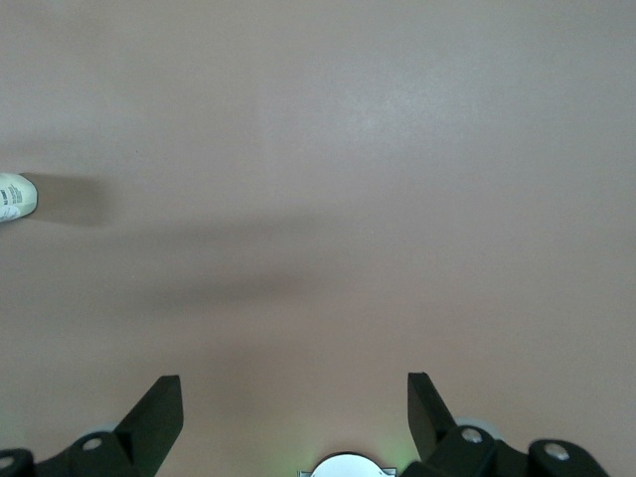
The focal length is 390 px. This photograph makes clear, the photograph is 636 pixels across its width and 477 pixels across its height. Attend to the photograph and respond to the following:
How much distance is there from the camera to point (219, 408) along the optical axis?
2.334 feet

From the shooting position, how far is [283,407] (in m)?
0.707

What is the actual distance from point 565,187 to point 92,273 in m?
0.792

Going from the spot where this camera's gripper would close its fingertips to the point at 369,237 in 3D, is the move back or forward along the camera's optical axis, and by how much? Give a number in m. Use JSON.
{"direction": "forward", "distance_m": 0.464}

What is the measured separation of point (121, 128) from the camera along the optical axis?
1.960 ft

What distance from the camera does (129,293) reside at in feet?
2.173

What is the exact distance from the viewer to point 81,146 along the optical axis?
1.987 ft

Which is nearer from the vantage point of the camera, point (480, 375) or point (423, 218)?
point (423, 218)

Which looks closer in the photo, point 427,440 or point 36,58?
point 427,440

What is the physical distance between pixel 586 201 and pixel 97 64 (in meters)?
0.787

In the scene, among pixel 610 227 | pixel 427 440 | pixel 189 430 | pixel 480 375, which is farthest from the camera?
pixel 189 430

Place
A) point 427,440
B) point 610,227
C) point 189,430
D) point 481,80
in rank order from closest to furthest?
point 427,440
point 481,80
point 610,227
point 189,430

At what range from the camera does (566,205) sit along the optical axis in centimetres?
60.7

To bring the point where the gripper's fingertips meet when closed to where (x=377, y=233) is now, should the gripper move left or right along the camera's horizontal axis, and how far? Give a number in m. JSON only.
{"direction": "right", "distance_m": 0.103}

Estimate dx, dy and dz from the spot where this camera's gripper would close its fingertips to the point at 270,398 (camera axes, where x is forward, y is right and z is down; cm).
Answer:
(54.0, -8.0, 23.2)

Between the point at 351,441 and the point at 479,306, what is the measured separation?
0.348 metres

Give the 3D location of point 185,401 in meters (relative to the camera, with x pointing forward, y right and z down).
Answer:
(0.709, -0.250, 0.300)

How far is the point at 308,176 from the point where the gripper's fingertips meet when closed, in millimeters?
472

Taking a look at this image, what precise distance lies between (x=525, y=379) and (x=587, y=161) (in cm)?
38.4

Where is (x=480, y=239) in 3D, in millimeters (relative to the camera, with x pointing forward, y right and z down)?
(624, 260, 0)

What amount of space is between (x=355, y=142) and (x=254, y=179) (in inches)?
6.60

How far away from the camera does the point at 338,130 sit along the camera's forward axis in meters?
0.591

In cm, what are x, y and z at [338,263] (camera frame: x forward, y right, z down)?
(64.0, 3.0, 3.9)

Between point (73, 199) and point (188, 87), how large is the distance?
26.7cm

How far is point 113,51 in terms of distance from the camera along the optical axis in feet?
1.874

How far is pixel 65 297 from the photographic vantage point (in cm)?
66.6
